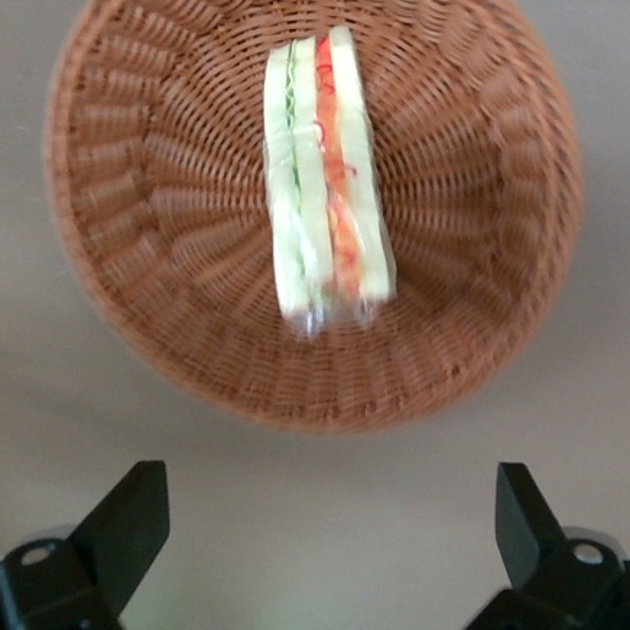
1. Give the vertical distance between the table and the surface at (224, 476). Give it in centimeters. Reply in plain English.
Its height is 0.0 cm.
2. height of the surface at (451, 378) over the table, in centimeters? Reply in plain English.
It's 4.8 cm up.
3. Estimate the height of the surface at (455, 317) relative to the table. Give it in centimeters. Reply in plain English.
Its height is 2.3 cm.
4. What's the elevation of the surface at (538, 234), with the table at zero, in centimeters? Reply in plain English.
It's 4.4 cm up.
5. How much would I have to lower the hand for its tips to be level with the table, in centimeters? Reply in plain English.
The drop is 21.9 cm.
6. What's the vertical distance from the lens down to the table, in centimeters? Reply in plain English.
It's 34.9 cm up.
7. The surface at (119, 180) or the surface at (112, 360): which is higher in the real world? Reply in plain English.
The surface at (119, 180) is higher.
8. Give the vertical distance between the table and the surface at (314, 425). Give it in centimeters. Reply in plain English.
Its height is 5.4 cm.
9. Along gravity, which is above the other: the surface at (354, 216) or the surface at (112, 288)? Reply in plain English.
The surface at (354, 216) is higher.
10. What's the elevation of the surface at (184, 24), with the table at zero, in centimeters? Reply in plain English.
It's 1.8 cm up.
